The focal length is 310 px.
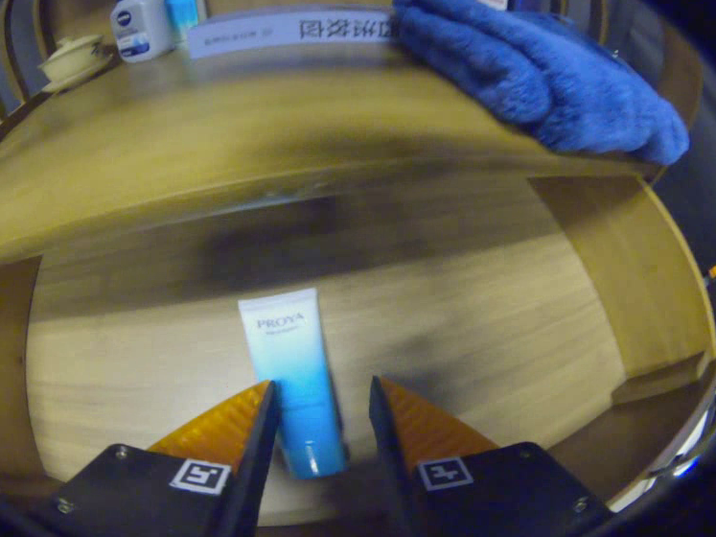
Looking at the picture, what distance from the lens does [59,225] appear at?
8.8 cm

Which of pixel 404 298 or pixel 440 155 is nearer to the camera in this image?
pixel 440 155

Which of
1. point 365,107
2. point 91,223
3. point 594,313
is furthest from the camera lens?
point 594,313

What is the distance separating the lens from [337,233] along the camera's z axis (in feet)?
0.80

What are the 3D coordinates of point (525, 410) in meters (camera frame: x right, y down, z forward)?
(0.133, 0.124, 0.194)

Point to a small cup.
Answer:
(71,60)

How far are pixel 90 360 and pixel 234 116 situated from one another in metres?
0.23

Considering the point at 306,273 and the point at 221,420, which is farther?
the point at 306,273

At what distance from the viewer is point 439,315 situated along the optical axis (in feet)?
0.73

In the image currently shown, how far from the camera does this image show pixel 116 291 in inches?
7.83

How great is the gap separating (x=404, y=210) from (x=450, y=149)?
14.7 centimetres

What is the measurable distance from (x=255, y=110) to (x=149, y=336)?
0.19 metres

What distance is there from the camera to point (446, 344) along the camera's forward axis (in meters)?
0.21

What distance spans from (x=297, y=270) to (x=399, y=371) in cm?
10.8

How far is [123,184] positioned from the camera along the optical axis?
0.323 feet

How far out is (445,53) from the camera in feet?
0.43

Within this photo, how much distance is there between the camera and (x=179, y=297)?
0.20 m

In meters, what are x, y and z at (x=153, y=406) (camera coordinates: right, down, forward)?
(-0.137, 0.110, 0.162)
